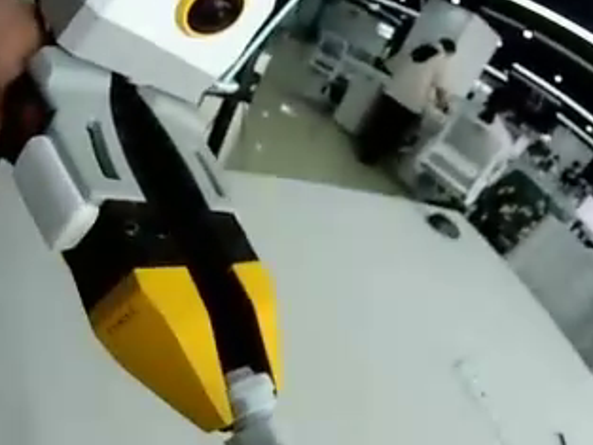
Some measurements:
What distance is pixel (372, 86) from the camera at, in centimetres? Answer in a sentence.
The camera sees pixel (372, 86) at a depth of 387.9 centimetres.
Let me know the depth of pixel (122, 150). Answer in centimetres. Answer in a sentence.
From where the picture was taken, pixel (122, 150) is about 13.2 centimetres away.
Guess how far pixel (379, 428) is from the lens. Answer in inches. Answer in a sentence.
The range from the camera to pixel (379, 428) is 15.0 inches.
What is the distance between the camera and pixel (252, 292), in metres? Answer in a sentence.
Along the camera's viewing axis, pixel (252, 292) is 0.129 metres out.
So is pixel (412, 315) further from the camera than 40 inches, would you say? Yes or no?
no
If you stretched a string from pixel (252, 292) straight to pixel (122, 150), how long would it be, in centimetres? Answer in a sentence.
As the crow flies, pixel (252, 292) to pixel (122, 150) is 6.9 centimetres.
